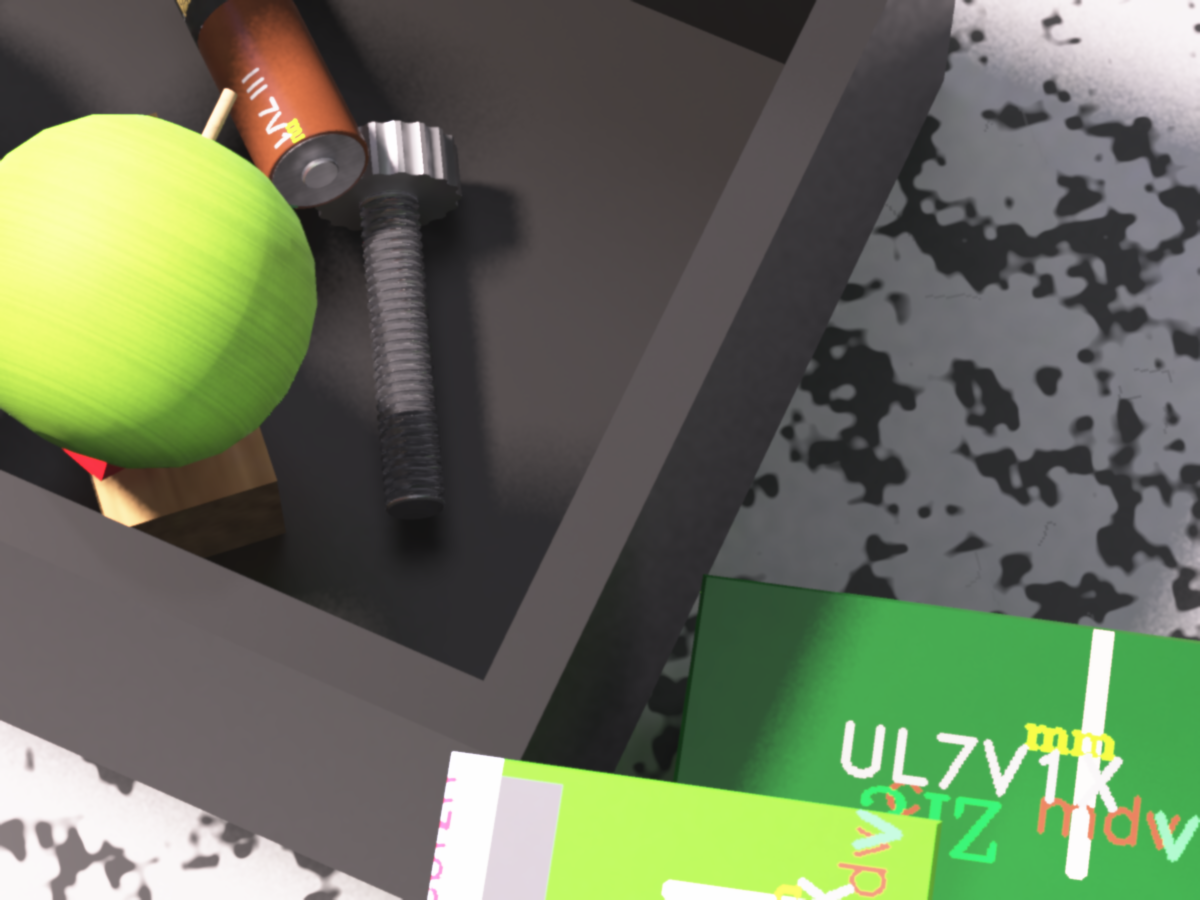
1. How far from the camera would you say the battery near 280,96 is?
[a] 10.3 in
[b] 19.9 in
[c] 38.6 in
c
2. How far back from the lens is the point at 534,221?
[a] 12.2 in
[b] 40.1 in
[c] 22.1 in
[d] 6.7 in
b
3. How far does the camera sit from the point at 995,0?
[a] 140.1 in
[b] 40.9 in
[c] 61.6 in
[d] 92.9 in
b
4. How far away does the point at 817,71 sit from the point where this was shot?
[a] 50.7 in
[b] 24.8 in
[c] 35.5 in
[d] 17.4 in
c
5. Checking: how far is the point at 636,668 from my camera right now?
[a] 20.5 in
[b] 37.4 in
b
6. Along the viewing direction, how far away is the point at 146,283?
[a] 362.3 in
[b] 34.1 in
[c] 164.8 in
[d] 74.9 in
b
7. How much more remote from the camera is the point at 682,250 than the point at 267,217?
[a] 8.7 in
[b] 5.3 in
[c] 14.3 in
b
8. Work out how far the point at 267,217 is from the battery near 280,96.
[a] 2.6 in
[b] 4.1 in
b
